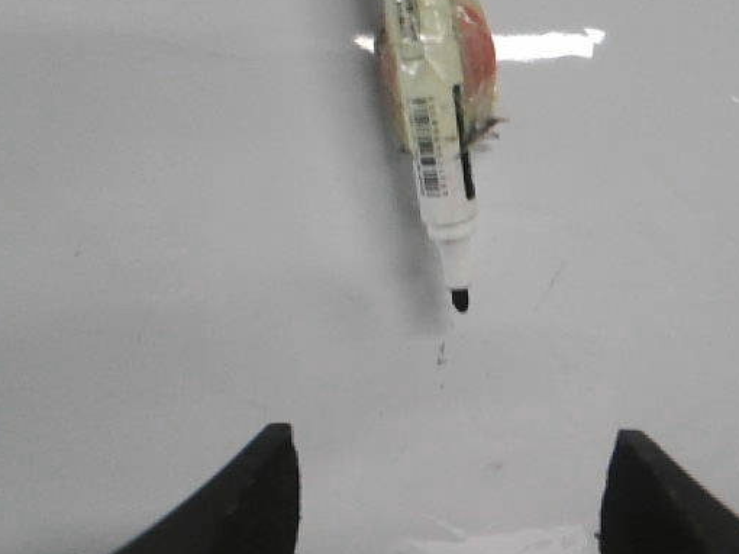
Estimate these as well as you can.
find the forward offset of the marker at x=435, y=45 from the fingertips along the approach axis
I need it in metres.
Answer: 0.078m
How far is the marker at x=435, y=45 displaced sideways from the gripper fingers, in metres?
Answer: 0.004m to the left
Looking at this wrist-camera photo, should the end effector go up or down to be pointed right at the marker at x=435, y=45?
Answer: up
